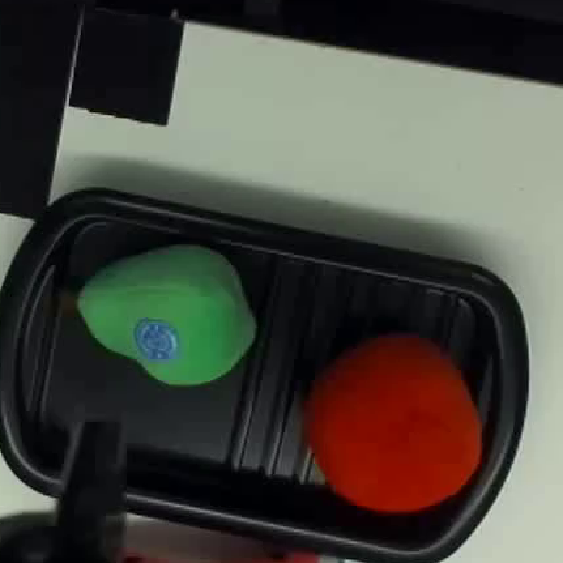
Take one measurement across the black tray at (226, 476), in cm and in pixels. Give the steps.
Real span ≈ 15.0 cm
Edges: (224, 530), (287, 229)
Span in pixels = √((287 - 224)² + (530 - 229)²) = 308 px
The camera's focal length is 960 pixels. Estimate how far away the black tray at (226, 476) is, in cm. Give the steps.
Distance from the camera = focal length · real span / span in pixels = 960 · 15.0 / 308 = 46.8 cm
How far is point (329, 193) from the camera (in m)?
0.474
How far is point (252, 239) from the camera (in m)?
0.455
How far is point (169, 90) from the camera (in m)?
0.470
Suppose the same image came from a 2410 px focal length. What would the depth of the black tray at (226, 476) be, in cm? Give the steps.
Distance from the camera = focal length · real span / span in pixels = 2410 · 15.0 / 308 = 117.4 cm
